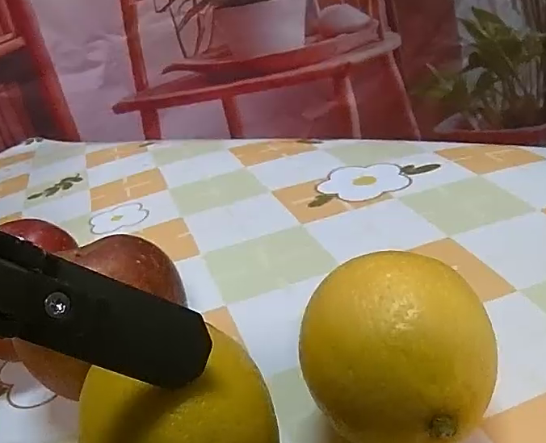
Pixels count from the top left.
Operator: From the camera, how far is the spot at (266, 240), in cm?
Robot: Roughly 31.5 cm
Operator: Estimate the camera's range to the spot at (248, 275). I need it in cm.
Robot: Roughly 28.6 cm
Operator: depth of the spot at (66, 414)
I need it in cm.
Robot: Roughly 21.6 cm
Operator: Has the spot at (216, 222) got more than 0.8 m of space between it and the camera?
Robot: No
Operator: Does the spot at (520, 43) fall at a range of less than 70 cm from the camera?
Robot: No
